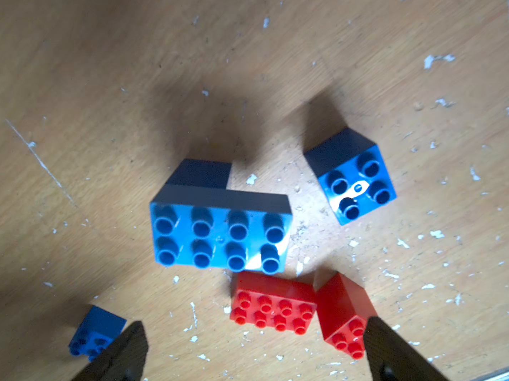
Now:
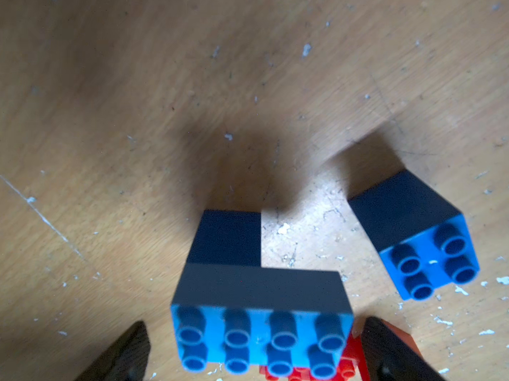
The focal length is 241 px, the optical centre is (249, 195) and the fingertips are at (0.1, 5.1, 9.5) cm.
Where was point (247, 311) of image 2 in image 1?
[210, 210]
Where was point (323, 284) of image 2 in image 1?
[272, 200]
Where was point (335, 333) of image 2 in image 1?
[277, 225]
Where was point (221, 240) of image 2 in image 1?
[196, 173]
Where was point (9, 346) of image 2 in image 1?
out of view
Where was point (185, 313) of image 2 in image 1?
[161, 212]
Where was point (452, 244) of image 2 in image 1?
[370, 168]
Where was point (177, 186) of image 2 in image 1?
[161, 136]
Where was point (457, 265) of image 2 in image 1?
[376, 188]
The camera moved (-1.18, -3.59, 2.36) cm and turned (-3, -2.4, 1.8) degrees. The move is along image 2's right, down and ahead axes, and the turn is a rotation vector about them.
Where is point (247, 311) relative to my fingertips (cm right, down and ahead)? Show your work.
Match in image 1: (210, 210)
Lens distortion: small
Corrected for the turn = (210, 210) rotated by (3, 2.4, -1.8) degrees = (221, 198)
Parallax in y = 198 - 311 = -113 px
Pixels from centre = 198 - 195 = 3 px
Depth = (focal length × move down - pixels from centre × move ahead) / parallax = (241 × (-3.59) - 3 × 2.36) / (-113) = (-865.19 - 7.08) / (-113) = -872.27 / (-113) = 7.7 cm
Right of the camera ≈ -0.1 cm
Down from the camera ≈ 3.5 cm
Offset = (right, down, depth) - fingertips = (-0.1, 3.5, 7.7) - (0.1, 5.1, 9.5) = (-0.2, -1.6, -1.8) cm
Between the fingers? no
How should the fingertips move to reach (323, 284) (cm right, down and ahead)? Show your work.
Match in image 1: (272, 200)
Lens distortion: small
Corrected for the turn = (272, 200) rotated by (3, 2.4, -1.8) degrees = (282, 186)
Parallax in y = 186 - 284 = -98 px
Pixels from centre = 186 - 195 = -9 px
Depth = (focal length × move down - pixels from centre × move ahead) / parallax = (241 × (-3.59) - (-9) × 2.36) / (-98) = (-865.19 - (-21.24)) / (-98) = -843.95 / (-98) = 8.6 cm
Right of the camera ≈ 2.6 cm
Down from the camera ≈ 3.0 cm
Offset = (right, down, depth) - fingertips = (2.6, 3.0, 8.6) - (0.1, 5.1, 9.5) = (2.5, -2.1, -0.9) cm
Between the fingers? no
